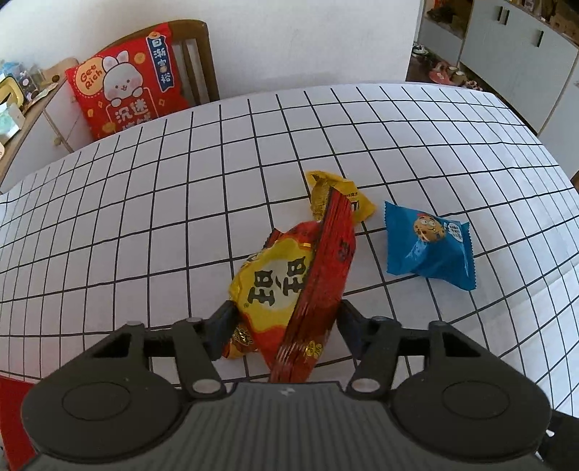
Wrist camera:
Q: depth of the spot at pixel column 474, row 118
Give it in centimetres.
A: That's 30.3 centimetres.
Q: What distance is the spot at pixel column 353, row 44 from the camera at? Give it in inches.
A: It's about 31.8 inches away.
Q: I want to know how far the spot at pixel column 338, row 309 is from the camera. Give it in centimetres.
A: Approximately 12.3 centimetres.
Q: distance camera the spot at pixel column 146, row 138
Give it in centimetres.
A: I'd say 30.2 centimetres.
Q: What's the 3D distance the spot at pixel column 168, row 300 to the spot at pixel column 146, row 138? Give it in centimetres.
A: I get 22.6 centimetres.
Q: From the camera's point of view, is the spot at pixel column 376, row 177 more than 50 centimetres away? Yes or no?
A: No.
